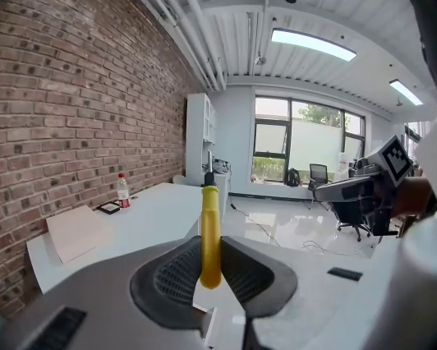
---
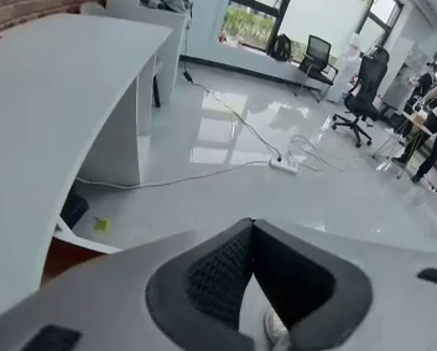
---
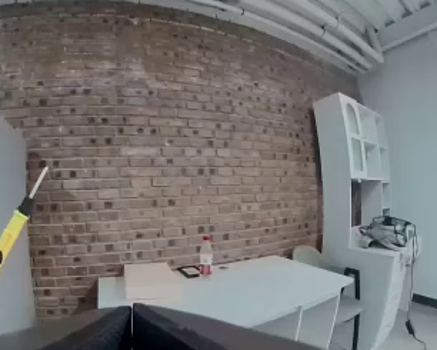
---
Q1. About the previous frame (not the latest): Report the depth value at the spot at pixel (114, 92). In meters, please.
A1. Depth: 0.28 m.

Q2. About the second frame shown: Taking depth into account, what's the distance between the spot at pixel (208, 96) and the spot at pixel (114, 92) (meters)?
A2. Looks like 1.71 m.

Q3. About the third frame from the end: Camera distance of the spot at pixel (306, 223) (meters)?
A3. 1.86 m, roughly.

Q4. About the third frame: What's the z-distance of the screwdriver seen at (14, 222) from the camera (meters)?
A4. Its depth is about 0.17 m.

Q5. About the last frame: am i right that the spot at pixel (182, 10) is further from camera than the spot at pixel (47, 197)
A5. yes

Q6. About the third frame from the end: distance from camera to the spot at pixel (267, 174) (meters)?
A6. About 3.16 m from the camera.

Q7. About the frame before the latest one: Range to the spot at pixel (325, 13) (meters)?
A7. About 2.11 m from the camera.

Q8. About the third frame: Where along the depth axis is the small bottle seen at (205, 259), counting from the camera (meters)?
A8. It's about 1.05 m away.

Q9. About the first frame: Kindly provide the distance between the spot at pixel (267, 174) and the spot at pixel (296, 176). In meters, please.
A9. I'd say 0.75 m.

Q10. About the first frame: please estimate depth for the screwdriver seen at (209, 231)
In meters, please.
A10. The depth is 0.10 m.

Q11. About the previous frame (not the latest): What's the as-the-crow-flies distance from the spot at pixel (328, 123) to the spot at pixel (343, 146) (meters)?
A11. It's about 0.51 m.

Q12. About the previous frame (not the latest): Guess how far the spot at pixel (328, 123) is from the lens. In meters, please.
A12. Estimated at 2.23 m.

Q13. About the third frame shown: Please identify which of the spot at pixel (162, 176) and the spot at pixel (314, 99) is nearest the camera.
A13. The spot at pixel (162, 176) is the nearer one.

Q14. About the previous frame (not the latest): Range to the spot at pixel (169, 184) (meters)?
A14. The spot at pixel (169, 184) sits about 1.08 m away.

